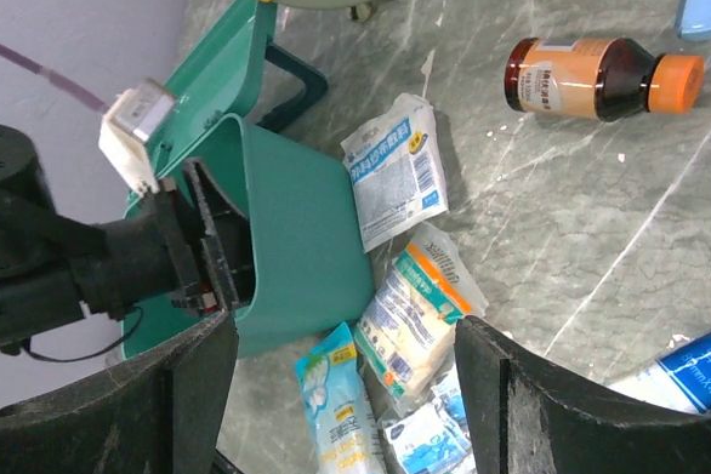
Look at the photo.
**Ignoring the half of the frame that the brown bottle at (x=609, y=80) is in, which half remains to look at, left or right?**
Left.

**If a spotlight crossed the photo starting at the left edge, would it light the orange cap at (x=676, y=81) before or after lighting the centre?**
After.

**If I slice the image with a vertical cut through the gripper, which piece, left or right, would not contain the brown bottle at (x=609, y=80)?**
Left.

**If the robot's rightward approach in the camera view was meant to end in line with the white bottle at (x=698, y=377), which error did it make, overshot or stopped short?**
Stopped short.

